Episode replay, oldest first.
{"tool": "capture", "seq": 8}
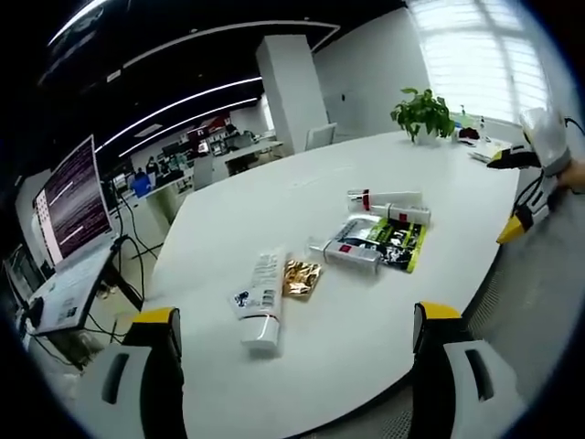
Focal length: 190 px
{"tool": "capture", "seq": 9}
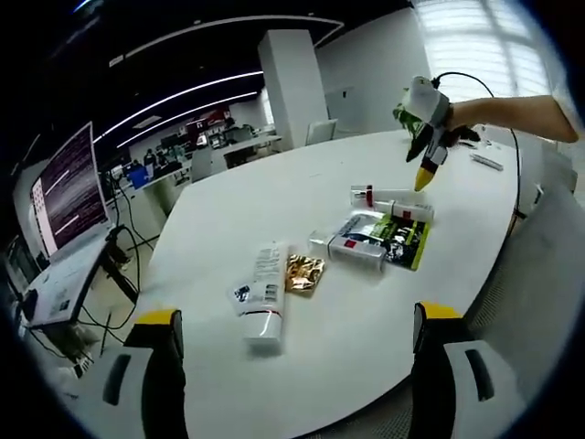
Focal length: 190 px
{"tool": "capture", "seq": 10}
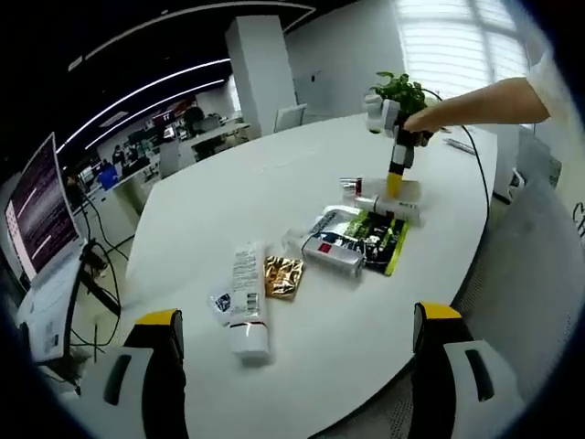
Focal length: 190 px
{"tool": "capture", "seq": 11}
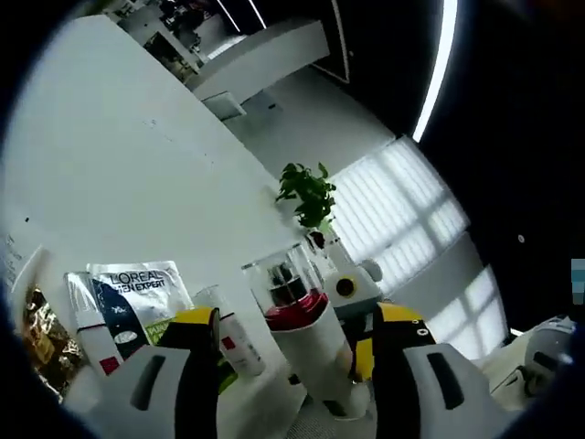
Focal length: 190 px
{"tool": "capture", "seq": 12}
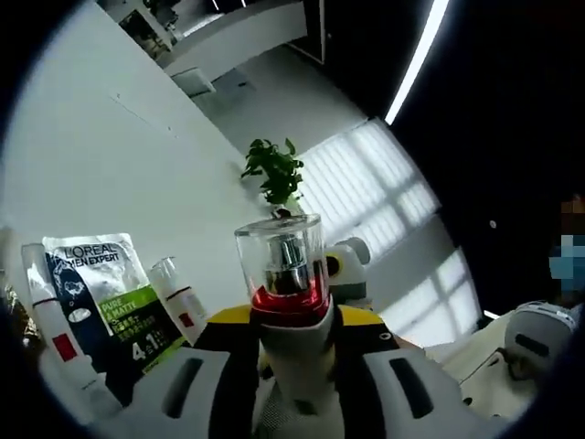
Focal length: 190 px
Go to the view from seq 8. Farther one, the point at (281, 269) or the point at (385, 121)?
point at (385, 121)
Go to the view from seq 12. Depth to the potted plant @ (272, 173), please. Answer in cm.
92.3
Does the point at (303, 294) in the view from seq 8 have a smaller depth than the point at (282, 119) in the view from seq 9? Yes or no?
Yes
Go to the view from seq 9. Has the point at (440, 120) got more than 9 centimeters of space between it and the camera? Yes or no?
Yes
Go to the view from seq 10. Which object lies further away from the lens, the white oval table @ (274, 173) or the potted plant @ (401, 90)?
potted plant
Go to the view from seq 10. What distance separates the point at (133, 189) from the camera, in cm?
202.3
